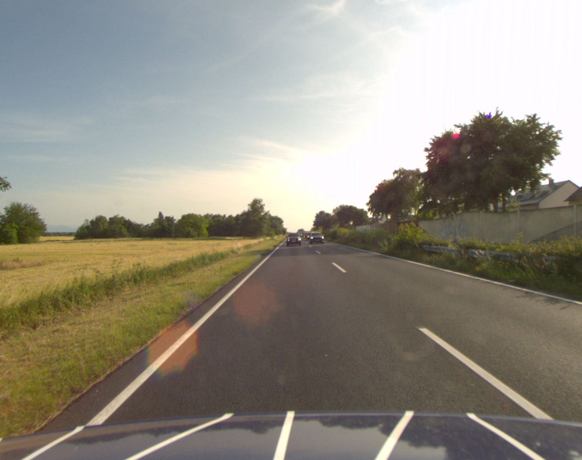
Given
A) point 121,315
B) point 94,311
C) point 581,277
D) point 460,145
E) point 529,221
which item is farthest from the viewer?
point 460,145

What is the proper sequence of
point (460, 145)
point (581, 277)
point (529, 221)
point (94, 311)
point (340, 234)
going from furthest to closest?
point (340, 234), point (460, 145), point (529, 221), point (94, 311), point (581, 277)

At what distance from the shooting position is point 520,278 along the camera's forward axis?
32.8 feet

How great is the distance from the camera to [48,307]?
975 centimetres

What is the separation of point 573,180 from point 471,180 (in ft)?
82.3

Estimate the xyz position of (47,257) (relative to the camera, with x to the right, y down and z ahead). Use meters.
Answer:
(-22.64, 2.57, 32.69)

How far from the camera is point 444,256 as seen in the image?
16108 millimetres

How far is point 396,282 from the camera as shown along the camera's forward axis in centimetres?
1124

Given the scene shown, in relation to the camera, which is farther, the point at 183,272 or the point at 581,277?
the point at 183,272

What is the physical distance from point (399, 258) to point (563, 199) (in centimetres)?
5388

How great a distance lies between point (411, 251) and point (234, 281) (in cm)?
1165

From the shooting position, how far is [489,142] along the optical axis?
39445mm

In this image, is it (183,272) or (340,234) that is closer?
(183,272)

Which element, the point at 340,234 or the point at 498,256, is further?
the point at 340,234

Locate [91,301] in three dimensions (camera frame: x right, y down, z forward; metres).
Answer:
(-6.69, 2.42, 11.80)

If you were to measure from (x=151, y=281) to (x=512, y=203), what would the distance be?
43011 mm

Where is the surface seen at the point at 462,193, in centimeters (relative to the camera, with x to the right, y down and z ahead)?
(2298, -483, 4692)

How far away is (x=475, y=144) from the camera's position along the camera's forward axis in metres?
40.8

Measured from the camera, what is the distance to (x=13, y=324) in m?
8.16

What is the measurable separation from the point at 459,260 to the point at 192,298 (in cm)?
1123

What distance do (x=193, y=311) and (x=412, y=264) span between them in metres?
11.3

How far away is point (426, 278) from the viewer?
38.1 feet

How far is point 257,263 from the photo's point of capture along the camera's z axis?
1939 cm
